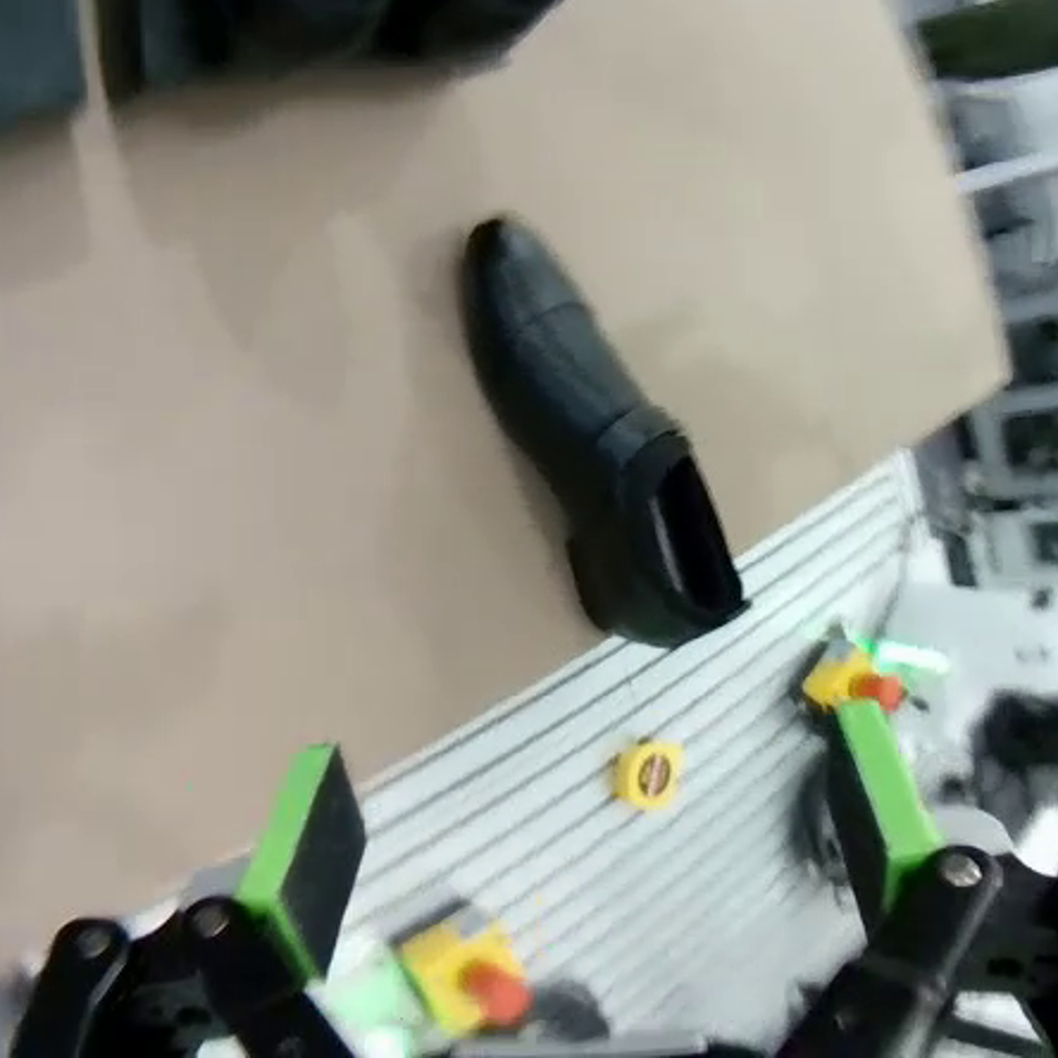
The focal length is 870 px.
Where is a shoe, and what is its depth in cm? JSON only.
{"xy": [656, 580], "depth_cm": 46.8}
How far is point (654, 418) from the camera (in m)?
0.47
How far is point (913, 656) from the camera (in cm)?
92.5
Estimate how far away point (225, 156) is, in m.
0.41
